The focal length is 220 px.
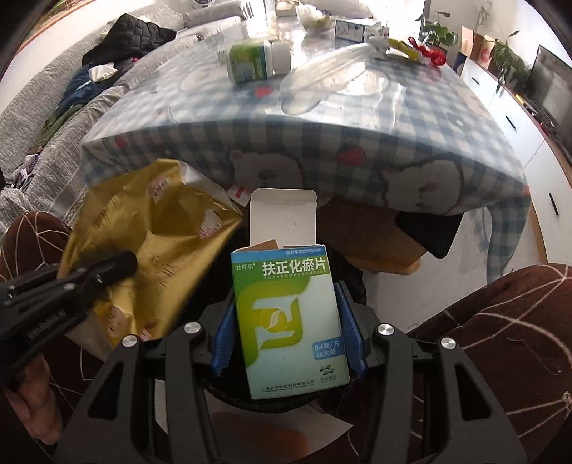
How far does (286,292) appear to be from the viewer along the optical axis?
100mm

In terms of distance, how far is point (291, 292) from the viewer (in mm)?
100

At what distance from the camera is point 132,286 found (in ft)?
0.412

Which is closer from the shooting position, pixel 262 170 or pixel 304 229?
pixel 304 229

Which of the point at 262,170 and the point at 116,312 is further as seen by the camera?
the point at 262,170

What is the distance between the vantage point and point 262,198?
0.484 feet

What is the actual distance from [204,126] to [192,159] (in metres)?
0.055

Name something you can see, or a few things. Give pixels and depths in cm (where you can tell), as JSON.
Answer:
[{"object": "checked-cloth table", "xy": [322, 143], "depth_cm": 16.0}, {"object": "grey sofa", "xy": [44, 82]}]

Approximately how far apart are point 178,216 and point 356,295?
0.239m

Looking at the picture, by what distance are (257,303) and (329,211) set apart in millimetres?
212

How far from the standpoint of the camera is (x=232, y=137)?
173 mm

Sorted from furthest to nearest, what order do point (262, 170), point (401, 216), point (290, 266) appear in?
point (401, 216), point (262, 170), point (290, 266)

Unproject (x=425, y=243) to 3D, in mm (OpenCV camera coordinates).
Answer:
(152, 12, 218)

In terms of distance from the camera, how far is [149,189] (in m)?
0.141

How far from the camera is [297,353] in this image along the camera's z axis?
0.089 meters

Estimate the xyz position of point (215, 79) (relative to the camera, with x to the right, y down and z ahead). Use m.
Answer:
(-0.094, -0.190, 0.212)

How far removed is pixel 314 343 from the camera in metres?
0.092

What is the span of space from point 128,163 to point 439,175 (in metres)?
0.360
